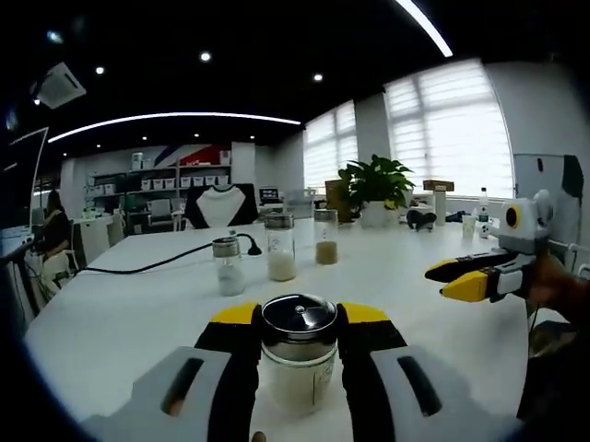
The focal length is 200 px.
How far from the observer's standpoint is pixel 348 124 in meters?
3.06

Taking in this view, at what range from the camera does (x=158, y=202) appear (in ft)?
11.19

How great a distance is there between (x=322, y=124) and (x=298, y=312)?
4.14 metres

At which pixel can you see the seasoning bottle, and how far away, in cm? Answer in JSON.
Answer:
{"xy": [297, 368], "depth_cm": 8.6}

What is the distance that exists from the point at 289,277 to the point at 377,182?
69.4 centimetres

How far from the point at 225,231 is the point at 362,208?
2.251 feet

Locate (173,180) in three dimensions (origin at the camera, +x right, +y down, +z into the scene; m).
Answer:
(-3.151, -0.977, 3.974)

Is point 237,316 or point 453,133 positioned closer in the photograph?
point 237,316

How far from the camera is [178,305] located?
23.1 centimetres

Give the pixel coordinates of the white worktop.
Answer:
(120, 322)

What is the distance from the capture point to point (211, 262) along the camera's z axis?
1.437 ft

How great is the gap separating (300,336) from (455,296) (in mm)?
145

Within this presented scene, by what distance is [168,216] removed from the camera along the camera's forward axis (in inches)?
139.01

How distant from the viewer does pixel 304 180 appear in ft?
14.39

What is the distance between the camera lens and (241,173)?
4879 millimetres

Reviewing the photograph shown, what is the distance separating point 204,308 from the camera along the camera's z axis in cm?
23.5

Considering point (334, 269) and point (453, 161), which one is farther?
point (453, 161)

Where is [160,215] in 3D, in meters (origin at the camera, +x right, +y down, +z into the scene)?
(-3.067, -0.099, 3.428)

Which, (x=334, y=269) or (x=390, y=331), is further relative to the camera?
(x=334, y=269)
